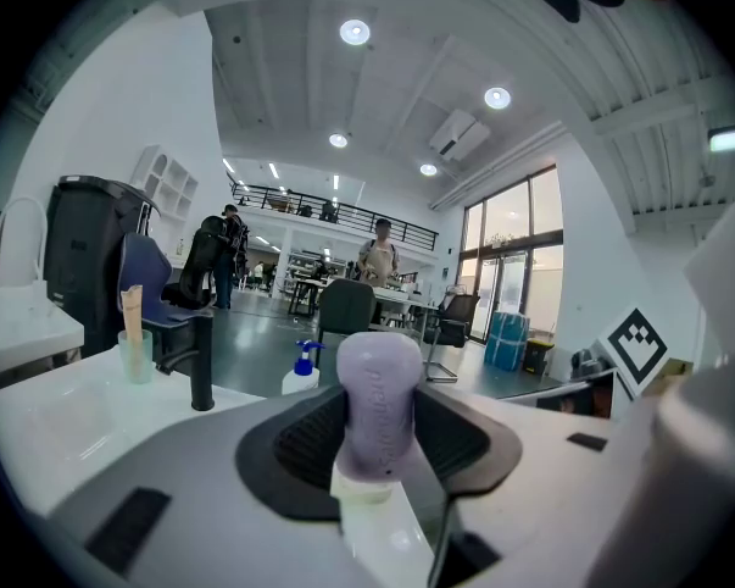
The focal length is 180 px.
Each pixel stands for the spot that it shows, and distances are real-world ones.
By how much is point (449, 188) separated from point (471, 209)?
114.9 centimetres

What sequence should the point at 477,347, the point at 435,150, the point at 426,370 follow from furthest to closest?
1. the point at 435,150
2. the point at 477,347
3. the point at 426,370

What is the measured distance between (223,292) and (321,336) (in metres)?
2.14

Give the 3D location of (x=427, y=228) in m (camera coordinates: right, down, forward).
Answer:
(2.070, -2.297, 6.042)

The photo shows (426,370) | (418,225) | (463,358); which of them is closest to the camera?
(426,370)

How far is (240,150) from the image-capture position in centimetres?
460.4

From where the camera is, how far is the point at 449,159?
4088mm

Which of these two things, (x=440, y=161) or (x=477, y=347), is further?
(x=440, y=161)

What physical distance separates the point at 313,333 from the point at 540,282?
169.68 inches

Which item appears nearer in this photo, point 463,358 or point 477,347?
point 463,358

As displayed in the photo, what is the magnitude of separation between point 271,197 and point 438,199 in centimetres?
553.4

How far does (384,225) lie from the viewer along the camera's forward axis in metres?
2.06

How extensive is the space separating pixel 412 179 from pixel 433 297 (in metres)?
4.04

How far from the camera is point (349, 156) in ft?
16.60

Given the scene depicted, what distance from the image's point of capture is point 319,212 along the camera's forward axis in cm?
564.9

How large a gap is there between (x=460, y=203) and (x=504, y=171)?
183.9cm

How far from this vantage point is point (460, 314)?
185.4cm

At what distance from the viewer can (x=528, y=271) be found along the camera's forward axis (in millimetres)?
3113

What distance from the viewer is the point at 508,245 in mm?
3594

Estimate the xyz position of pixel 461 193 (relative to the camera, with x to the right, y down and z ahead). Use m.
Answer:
(2.764, -3.029, 4.712)

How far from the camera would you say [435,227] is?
609.6 centimetres

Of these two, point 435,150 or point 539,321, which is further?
point 435,150

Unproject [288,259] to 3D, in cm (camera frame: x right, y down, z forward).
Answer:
(-224.9, -98.9, 498.1)
